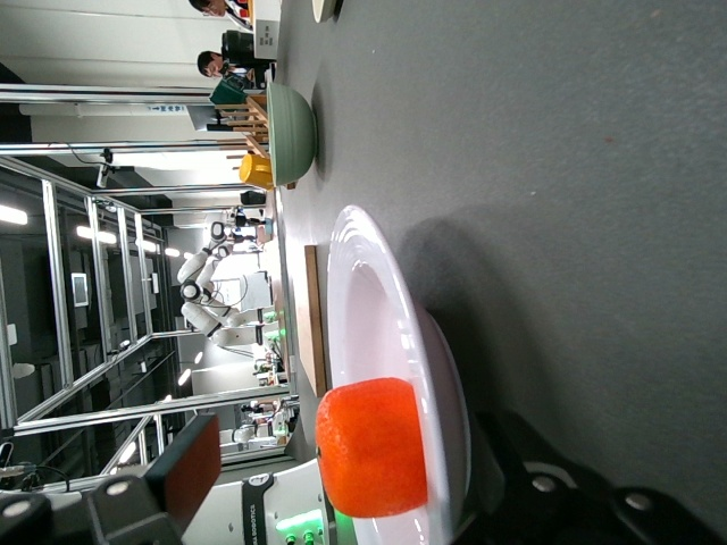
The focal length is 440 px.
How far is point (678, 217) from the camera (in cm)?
8.8
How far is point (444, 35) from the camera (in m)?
0.184
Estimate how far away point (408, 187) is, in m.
0.243
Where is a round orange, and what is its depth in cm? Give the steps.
Location: (373, 447)
Edge pixels: (361, 381), (379, 516)
Span in the image = sqrt((379 - 361)**2 + (516 - 381)**2) = 136 px
Physical span ~ 5.4 cm
Depth = focal length * physical span / span in the image = 440 * 5.4 / 136 = 17.5 cm
